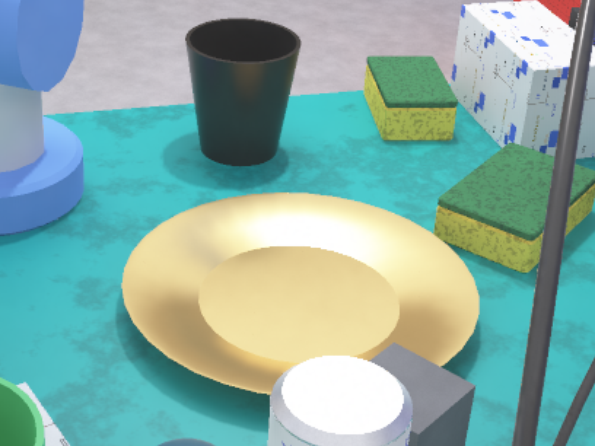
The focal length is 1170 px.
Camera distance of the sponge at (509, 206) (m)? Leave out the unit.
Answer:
0.767
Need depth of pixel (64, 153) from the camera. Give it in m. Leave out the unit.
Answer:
0.782
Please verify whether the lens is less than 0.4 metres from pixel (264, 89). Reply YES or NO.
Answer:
NO.
